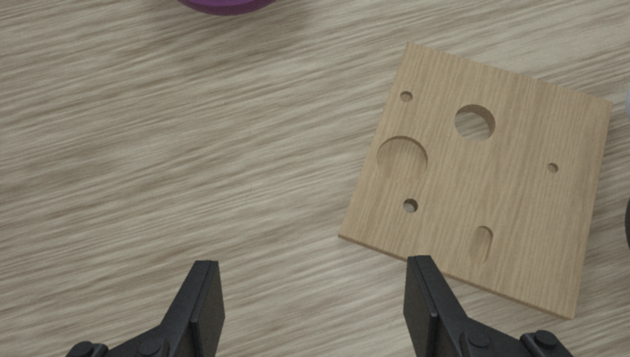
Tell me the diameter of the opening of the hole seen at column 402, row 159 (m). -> 0.030
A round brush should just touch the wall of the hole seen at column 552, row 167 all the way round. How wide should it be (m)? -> 0.006
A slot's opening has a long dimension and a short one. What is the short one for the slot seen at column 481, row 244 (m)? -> 0.010
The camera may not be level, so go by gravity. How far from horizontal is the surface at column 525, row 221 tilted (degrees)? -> 0
